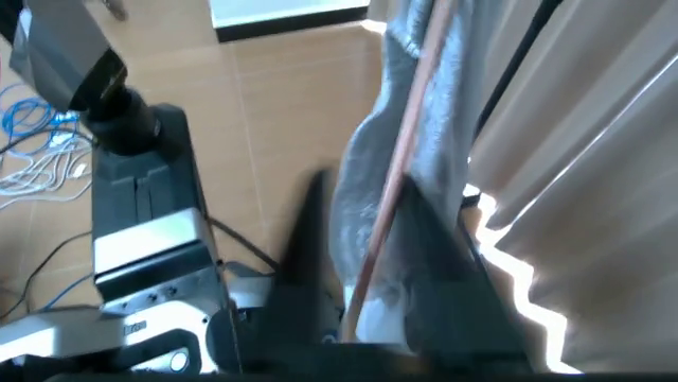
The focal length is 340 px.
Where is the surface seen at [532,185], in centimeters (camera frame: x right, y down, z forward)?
(55.5, -1.8, 96.1)

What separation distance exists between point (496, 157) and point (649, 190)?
1.451 feet

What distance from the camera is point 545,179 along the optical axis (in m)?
0.910

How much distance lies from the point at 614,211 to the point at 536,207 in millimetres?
240

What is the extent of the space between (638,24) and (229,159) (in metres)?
1.241

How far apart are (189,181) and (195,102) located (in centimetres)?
118.2

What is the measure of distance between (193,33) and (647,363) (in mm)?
2152

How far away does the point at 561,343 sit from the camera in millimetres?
1005

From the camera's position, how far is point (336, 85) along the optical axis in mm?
1543

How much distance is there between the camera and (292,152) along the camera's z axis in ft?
4.516

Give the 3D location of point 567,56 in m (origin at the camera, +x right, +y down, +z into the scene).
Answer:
(0.491, -0.285, 0.718)

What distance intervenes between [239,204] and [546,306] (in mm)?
1089

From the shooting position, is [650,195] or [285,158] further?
[285,158]

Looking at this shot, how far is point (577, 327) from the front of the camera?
0.975 m

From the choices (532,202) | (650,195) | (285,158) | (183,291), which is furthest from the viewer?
(285,158)

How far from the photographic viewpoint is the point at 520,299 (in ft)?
3.514

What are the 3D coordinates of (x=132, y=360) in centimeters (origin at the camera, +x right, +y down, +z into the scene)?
(-23.2, 19.3, 38.7)

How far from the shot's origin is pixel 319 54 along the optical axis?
1.642 m

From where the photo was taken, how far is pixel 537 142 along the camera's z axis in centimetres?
87.9

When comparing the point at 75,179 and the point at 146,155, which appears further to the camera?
the point at 75,179

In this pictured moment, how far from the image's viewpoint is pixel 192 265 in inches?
17.63

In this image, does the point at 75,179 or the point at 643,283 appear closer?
the point at 643,283

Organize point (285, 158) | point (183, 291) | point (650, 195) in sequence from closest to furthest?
point (183, 291)
point (650, 195)
point (285, 158)
